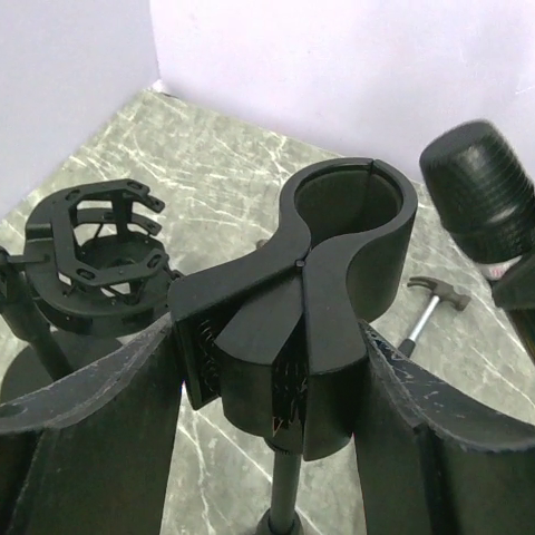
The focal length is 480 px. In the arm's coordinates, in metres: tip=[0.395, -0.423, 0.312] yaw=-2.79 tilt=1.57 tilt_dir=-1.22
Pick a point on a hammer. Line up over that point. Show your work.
Hammer: at (443, 292)
Going straight down, the gripper lands at: (270, 327)
Gap right in the image ~ 0.186 m
Gap up in the image ~ 0.223 m
Image right, in the arm's axes = (cos(yaw), sin(yaw)) = (cos(-2.79), sin(-2.79)) = (-0.939, -0.344)
Image up, in the arm's axes = (-sin(yaw), cos(yaw)) = (0.344, -0.939)
Move = gap right * image right + gap up * image up = 0.186 * (-0.939, -0.344) + 0.223 * (0.344, -0.939) = (-0.098, -0.273) m
Goal = tip + move = (0.395, -0.423) + (-0.098, -0.273) = (0.297, -0.696) m
Distance to move = sqrt((-0.098)**2 + (-0.273)**2) = 0.290 m
Lined up to begin with (within 0.02 m)? 0.290 >= 0.02, so no
